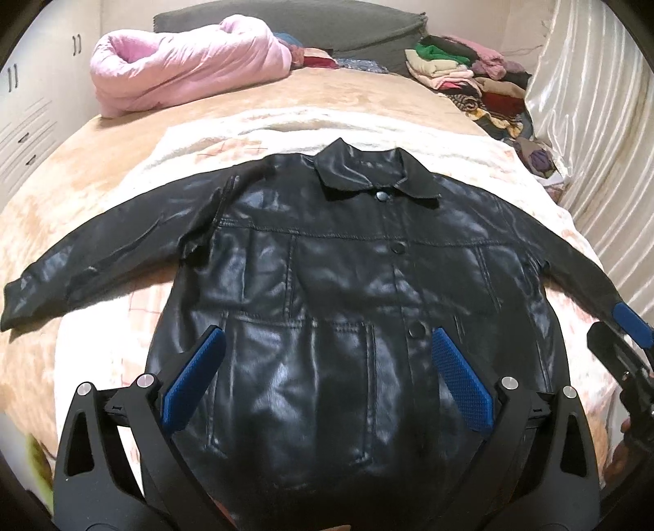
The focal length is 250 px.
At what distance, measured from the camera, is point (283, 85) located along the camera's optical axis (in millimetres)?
822

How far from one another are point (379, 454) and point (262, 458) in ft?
0.286

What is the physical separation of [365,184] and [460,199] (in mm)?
161

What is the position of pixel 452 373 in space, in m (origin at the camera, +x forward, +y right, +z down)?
(0.082, 0.048, 0.043)

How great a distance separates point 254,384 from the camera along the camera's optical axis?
170 mm

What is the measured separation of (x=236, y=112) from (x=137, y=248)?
0.521 metres

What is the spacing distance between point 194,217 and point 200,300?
0.096 meters

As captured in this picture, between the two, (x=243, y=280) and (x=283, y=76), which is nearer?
(x=243, y=280)

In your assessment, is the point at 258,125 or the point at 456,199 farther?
the point at 258,125

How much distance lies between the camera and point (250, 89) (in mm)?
762

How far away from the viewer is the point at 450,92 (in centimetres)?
119.3

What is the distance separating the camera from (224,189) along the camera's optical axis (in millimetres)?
280

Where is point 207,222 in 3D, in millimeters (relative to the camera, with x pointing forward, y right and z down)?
(254, -132, -42)

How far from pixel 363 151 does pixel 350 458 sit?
45.2 cm

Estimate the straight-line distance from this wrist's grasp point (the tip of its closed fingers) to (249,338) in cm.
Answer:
9.2

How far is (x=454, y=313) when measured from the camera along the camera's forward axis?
23.2cm

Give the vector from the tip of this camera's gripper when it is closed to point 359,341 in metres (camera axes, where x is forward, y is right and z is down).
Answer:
(0.071, 0.027, 0.032)

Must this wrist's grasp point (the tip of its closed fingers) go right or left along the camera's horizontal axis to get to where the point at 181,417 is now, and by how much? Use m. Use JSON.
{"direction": "left", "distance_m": 0.048}

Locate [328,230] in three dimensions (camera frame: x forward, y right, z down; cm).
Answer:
(29.1, 0.2, -3.6)

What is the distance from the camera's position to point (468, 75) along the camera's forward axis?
43.37 inches

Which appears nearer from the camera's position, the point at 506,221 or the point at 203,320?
the point at 203,320

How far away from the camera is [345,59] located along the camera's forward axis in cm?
138.7

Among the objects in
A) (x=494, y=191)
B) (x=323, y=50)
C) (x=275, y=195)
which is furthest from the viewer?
(x=323, y=50)

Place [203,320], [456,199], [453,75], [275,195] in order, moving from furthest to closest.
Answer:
[453,75], [456,199], [275,195], [203,320]

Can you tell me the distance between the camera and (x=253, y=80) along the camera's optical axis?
0.777 m

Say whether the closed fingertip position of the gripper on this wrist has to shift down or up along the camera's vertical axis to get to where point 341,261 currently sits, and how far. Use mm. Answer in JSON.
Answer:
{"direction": "up", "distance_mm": 34}

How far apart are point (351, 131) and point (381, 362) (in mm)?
483
